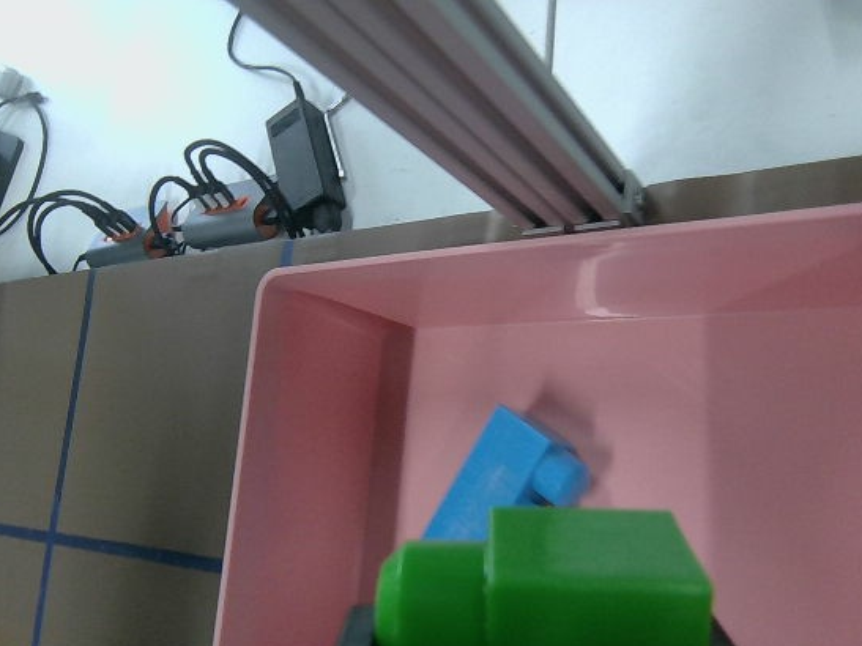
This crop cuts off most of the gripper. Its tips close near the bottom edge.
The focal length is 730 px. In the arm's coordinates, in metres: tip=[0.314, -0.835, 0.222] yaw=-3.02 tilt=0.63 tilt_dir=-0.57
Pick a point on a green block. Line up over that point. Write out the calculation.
Green block: pixel (549, 631)
Going straight down, the gripper lands at: (526, 640)
Offset right in the image ≈ 0.025 m
Offset up in the image ≈ 0.005 m
Image right, in the arm's axes = (cos(yaw), sin(yaw)) = (cos(-3.02), sin(-3.02)) = (-0.993, -0.121)
Image up, in the arm's axes = (-sin(yaw), cos(yaw)) = (0.121, -0.993)
Move = offset right * image right + offset up * image up = 0.025 * (-0.993, -0.121) + 0.005 * (0.121, -0.993) = (-0.024, -0.008) m
Target = tip + move = (0.314, -0.835) + (-0.024, -0.008) = (0.290, -0.843) m
Distance to move = sqrt((-0.024)^2 + (-0.008)^2) = 0.025 m
Already lined up (within 0.02 m)? 0.025 >= 0.02, so no
